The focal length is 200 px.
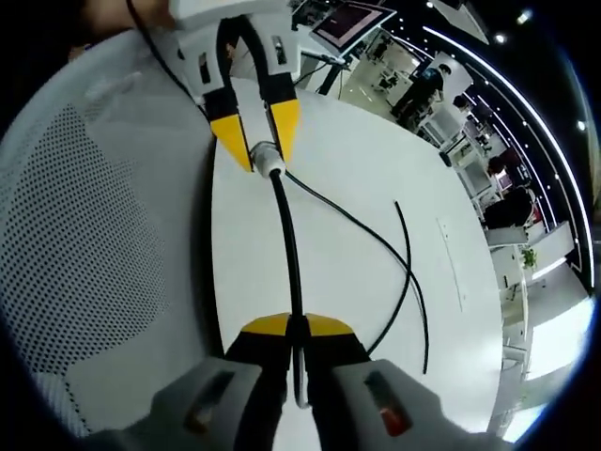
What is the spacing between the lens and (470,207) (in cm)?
73.0

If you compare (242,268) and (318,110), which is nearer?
(242,268)

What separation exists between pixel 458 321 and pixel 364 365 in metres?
0.53

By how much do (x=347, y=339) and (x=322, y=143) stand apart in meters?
0.40

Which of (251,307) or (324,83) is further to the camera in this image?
(324,83)

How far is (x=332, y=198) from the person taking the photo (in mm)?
339

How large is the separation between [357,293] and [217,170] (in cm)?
28.2

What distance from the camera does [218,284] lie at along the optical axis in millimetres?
213

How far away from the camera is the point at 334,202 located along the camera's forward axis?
33.7 centimetres

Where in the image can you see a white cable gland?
(266, 155)

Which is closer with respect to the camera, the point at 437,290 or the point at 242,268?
the point at 242,268

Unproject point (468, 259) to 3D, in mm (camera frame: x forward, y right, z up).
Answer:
(488, 567, -104)

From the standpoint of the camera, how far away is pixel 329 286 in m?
0.27

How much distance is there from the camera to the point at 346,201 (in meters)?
0.35

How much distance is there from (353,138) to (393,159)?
0.15 m

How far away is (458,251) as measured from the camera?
472 mm

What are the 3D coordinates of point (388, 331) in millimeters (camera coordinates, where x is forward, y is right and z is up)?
(270, 143, -166)

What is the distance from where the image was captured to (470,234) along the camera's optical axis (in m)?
0.58

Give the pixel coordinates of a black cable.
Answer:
(288,235)
